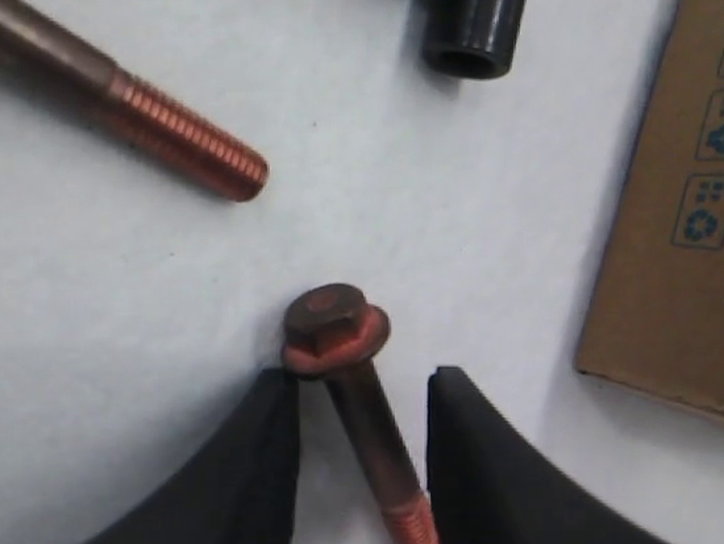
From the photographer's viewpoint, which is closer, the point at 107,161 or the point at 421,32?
the point at 107,161

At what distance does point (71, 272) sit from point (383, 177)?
0.059 m

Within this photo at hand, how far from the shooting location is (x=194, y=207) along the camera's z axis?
4.28 inches

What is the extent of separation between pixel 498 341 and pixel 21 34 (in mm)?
110

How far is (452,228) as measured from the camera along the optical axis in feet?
0.452

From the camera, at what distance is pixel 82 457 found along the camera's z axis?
0.345ft

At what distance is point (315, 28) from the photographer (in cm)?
11.6

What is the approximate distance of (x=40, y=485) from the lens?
0.102 meters

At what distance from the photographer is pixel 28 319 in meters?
0.098

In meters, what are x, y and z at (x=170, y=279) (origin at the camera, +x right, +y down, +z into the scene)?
(-0.032, 0.001, 0.108)

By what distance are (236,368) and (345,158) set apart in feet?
0.143

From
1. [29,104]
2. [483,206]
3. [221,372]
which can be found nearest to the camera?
[29,104]

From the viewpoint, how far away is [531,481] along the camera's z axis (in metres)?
0.078

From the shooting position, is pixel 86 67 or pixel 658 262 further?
pixel 658 262

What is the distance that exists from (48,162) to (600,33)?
4.90 inches

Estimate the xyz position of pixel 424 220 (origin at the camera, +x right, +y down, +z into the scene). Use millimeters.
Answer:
(13, -11, 134)

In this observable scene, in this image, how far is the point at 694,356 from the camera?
0.470ft

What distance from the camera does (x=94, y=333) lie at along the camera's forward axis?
0.339 feet

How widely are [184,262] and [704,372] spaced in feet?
0.361

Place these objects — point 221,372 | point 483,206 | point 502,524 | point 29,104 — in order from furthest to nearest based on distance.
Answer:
point 483,206 > point 221,372 > point 29,104 > point 502,524

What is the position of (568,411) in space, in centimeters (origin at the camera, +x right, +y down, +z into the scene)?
(5.1, 3.4, 16.3)

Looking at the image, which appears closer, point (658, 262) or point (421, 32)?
point (421, 32)

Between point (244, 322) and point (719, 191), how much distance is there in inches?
4.36
